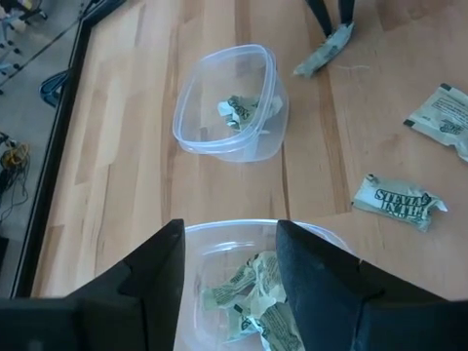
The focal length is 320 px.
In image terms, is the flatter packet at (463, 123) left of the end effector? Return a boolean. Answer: False
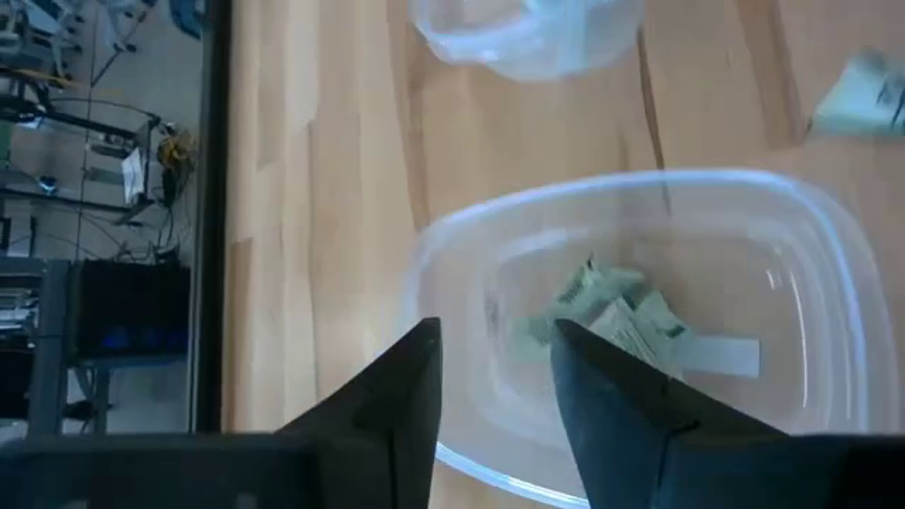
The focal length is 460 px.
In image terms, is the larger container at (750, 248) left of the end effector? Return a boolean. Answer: False
